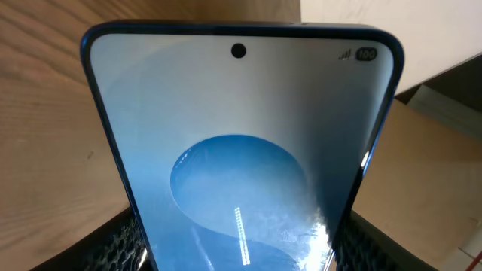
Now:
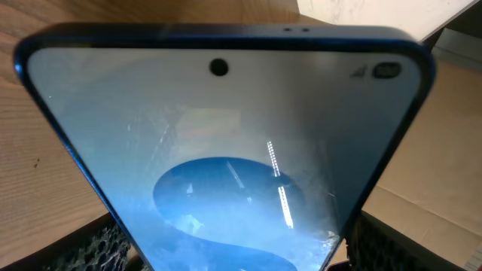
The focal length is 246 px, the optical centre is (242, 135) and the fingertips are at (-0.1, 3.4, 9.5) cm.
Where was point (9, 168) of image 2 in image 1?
[67, 160]
